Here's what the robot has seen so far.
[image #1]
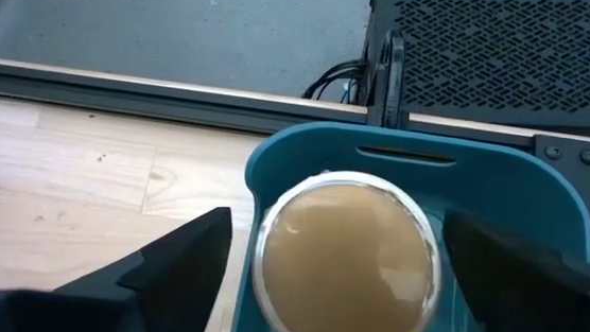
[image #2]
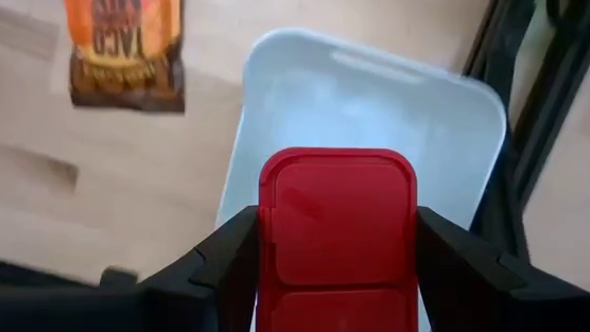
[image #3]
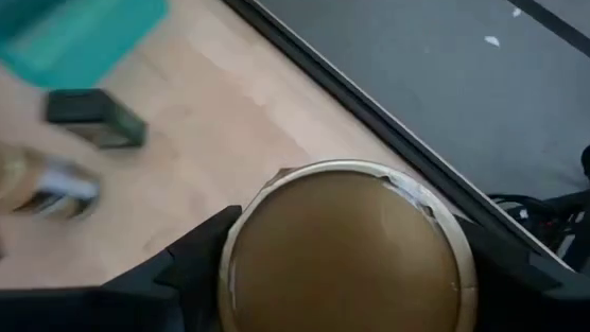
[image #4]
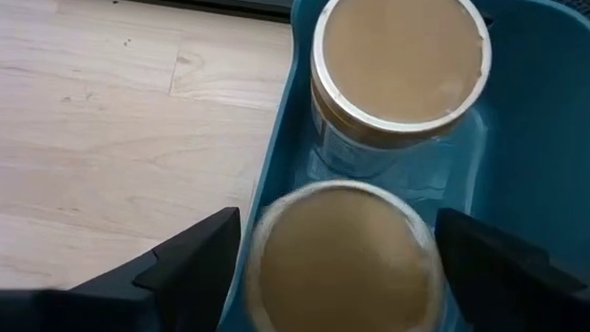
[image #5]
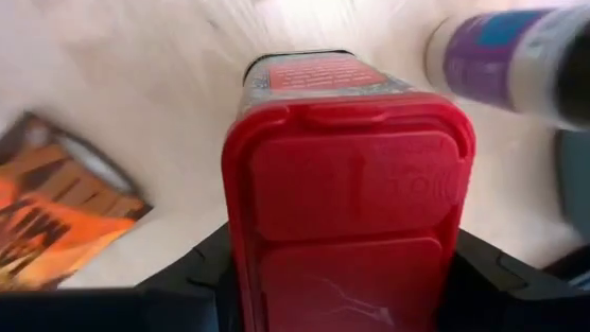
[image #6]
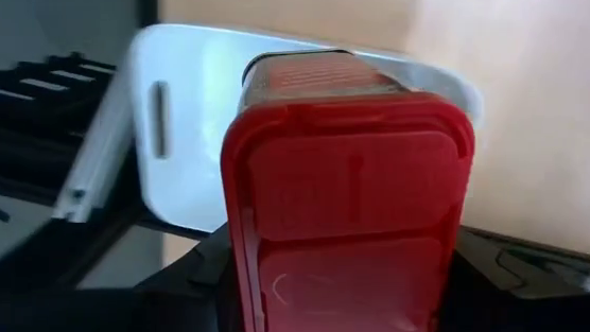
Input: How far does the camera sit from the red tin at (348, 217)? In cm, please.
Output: 7
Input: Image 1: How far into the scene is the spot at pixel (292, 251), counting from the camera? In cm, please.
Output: 10
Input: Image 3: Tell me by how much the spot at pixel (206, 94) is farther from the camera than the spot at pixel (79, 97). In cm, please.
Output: 8
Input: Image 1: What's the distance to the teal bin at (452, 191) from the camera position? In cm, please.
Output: 18
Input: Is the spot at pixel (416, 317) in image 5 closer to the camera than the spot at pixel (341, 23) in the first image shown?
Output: yep
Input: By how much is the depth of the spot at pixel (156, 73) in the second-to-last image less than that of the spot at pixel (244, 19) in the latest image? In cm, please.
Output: 8
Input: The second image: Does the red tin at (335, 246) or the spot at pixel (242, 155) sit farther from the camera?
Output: spot at pixel (242, 155)
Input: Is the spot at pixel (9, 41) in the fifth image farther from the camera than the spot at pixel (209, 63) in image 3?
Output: nope
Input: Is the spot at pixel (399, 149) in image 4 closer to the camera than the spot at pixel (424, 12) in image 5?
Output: yep
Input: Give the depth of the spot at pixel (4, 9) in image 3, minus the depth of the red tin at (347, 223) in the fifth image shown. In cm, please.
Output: 32
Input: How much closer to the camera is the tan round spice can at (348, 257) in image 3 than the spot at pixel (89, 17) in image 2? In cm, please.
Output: 16
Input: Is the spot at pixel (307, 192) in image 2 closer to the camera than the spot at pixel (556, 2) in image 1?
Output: yep
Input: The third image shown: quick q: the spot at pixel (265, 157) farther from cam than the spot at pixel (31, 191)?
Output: yep
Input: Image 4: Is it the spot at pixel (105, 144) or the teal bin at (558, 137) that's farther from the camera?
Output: spot at pixel (105, 144)
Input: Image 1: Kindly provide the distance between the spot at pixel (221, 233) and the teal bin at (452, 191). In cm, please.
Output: 14
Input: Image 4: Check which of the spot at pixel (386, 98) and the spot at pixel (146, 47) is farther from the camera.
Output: spot at pixel (146, 47)
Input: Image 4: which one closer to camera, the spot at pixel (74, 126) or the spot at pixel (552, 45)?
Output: spot at pixel (552, 45)
